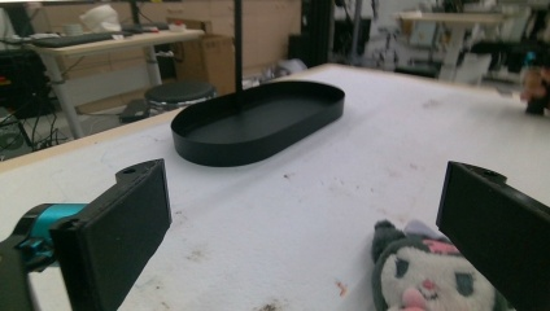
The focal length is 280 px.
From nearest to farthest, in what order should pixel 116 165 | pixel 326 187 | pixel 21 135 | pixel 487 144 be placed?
pixel 326 187
pixel 116 165
pixel 487 144
pixel 21 135

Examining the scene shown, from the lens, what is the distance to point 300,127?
0.36 metres

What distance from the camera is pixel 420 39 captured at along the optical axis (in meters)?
3.98

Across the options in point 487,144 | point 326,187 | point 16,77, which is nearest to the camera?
point 326,187

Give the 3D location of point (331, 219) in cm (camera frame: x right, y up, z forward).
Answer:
(4.9, -5.6, 24.5)

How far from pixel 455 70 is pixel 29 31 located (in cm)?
244.1

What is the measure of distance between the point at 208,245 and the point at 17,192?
0.717 ft

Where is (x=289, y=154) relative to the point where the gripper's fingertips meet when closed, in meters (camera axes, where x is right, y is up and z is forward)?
(0.008, 0.008, 0.230)

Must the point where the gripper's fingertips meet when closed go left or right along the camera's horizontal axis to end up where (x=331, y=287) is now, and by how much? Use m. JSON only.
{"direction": "right", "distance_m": 0.028}

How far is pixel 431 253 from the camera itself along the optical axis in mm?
147

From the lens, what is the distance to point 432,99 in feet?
1.72

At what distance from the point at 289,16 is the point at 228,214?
11.032 feet

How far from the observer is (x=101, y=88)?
1693 mm

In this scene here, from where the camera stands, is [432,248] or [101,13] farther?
[101,13]

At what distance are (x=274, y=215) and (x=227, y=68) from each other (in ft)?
7.38

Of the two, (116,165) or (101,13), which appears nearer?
(116,165)

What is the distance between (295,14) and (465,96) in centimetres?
309.8

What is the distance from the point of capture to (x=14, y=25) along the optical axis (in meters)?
1.29

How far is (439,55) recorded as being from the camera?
3.83 meters

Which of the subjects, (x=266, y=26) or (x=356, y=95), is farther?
(x=266, y=26)

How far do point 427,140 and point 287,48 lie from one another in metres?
3.20

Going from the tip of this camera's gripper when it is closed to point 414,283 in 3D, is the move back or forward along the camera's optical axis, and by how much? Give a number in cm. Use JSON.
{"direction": "forward", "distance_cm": 2.3}

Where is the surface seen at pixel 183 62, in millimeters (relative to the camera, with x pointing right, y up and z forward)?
(-748, 759, 2292)

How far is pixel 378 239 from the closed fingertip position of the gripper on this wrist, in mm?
111

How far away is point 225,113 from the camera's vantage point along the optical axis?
451 millimetres

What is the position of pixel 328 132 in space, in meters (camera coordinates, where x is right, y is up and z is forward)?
(0.076, 0.032, 0.399)

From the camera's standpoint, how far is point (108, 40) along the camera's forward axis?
4.281ft
